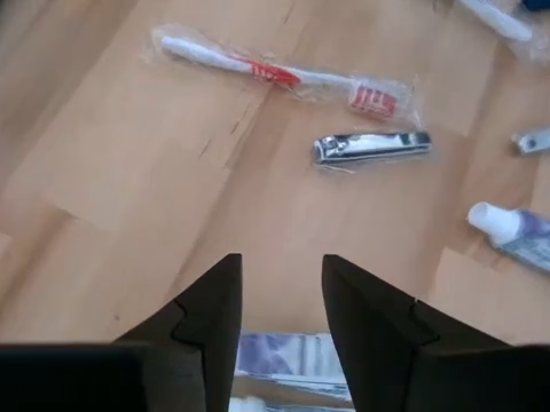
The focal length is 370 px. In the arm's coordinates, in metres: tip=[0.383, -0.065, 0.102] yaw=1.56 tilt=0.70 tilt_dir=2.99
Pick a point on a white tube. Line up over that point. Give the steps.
White tube: at (281, 357)
Going straight down, the gripper lands at: (248, 305)
Error right in the image ≈ 0.014 m
Error up in the image ≈ -0.027 m
Image right, in the arm's axes = (cos(yaw), sin(yaw)) = (cos(1.56), sin(1.56)) = (0.011, 1.000)
Image up, in the arm's axes = (-sin(yaw), cos(yaw)) = (-1.000, 0.011)
Move = error right · image right + error up · image up = 0.014 · (0.011, 1.000) + (-0.027) · (-1.000, 0.011) = (0.027, 0.014) m
Goal = tip + move = (0.383, -0.065) + (0.027, 0.014) = (0.410, -0.051) m
Distance to move = √(0.027² + 0.014²) = 0.030 m
Lined up before the move (within 0.02 m)? 0.030 ≥ 0.02, so no
